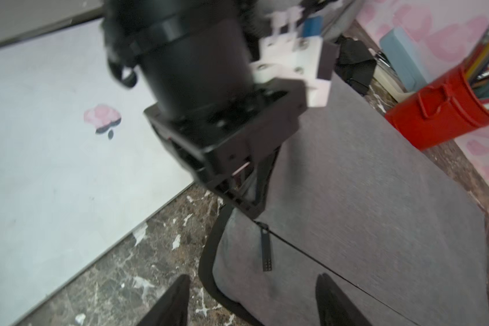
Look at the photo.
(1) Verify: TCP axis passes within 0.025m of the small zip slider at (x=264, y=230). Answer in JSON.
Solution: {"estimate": false}
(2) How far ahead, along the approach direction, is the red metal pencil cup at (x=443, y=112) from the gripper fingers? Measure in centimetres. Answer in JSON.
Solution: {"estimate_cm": 22.3}
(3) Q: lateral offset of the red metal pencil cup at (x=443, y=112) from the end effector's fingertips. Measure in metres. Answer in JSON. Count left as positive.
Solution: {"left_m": -0.270}
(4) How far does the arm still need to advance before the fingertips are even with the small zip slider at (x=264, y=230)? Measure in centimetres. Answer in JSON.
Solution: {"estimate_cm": 8.0}
